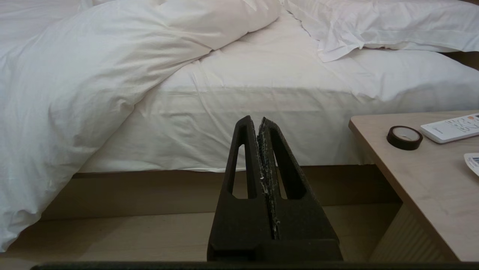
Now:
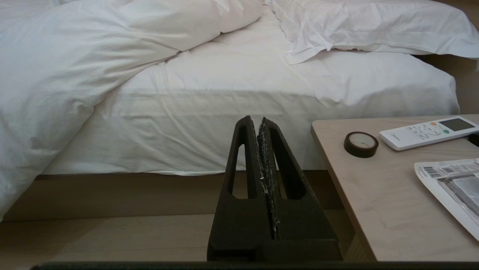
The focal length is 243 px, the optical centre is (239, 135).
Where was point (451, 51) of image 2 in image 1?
[476, 48]
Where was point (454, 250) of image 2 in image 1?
out of view
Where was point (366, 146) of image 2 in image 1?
[410, 139]
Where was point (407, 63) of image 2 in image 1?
[437, 61]
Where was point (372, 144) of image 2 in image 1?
[417, 137]
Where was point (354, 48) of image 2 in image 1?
[383, 47]
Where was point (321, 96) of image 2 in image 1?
[357, 92]
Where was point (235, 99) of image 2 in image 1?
[273, 96]
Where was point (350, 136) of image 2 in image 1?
[393, 130]
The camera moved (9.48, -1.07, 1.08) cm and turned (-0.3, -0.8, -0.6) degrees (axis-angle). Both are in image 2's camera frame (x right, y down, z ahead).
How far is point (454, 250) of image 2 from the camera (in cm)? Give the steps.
Match in image 1: out of view, so can't triangulate
Estimated depth ≈ 27.7 cm
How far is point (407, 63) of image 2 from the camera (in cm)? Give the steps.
Match in image 1: (437, 61)
Lens distortion: small
With the camera's turn undone = (437, 61) rotated by (0.3, 0.8, 0.6) degrees = (444, 61)
Shift in x = 444 − 407 = 37 px
Pixels from centre = 444 − 239 = 205 px
Depth = (focal length × move right − pixels from centre × move ahead) ÷ shift = (243 × 9.48 − 205 × 1.08) ÷ 37 = (2303.64 − 221.4) ÷ 37 = 2082.24 ÷ 37 = 56.3 cm
